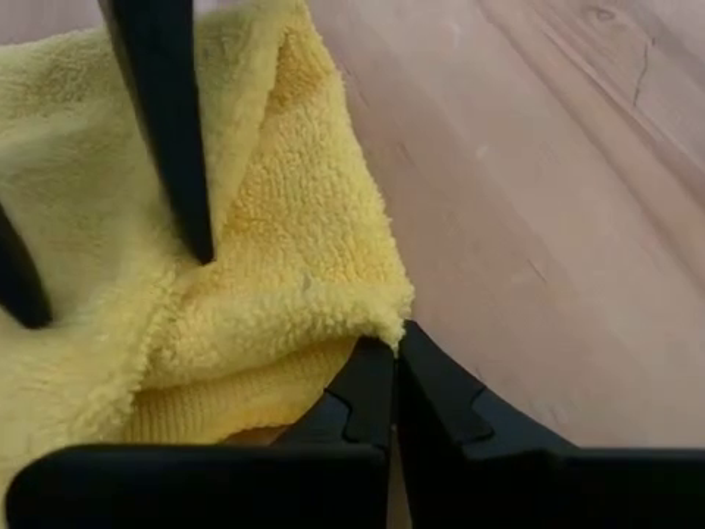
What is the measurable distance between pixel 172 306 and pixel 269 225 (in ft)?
0.100

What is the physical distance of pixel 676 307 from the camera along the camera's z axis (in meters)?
0.105

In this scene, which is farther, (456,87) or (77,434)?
(456,87)

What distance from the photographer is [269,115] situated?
13.0 centimetres

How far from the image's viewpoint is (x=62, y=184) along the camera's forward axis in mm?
123

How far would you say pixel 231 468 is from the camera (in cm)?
3.4

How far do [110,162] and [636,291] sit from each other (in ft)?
0.440

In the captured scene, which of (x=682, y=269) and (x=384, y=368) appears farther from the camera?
(x=682, y=269)

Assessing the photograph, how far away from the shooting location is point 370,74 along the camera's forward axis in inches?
5.83

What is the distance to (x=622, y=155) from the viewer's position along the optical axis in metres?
0.124

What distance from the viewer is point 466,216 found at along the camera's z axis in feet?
0.400

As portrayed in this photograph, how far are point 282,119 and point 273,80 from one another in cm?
1.1

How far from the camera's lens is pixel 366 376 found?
78 mm

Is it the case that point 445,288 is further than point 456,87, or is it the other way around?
point 456,87

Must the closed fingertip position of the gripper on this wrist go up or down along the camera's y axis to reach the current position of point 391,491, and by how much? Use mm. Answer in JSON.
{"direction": "down", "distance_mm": 26}

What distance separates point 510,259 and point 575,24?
0.280 ft

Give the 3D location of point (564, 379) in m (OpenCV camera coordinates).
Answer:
(0.045, 0.025, 0.101)

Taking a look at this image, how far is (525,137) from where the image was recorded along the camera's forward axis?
0.429 ft

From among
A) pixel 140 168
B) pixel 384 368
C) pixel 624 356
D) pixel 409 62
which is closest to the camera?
pixel 384 368

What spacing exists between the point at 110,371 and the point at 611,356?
10.4 cm

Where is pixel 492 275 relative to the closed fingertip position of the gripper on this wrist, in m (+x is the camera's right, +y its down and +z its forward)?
(0.024, -0.018, 0.005)

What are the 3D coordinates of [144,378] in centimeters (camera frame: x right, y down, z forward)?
(-4.3, 2.4, 9.8)

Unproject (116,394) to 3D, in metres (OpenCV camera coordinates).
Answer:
(-0.046, 0.025, 0.091)

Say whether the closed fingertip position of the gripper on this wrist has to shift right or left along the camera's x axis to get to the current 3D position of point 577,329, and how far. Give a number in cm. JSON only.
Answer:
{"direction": "right", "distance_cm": 4.1}

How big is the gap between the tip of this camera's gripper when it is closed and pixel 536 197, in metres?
0.055

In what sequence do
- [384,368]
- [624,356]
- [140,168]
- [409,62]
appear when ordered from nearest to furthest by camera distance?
1. [384,368]
2. [624,356]
3. [140,168]
4. [409,62]
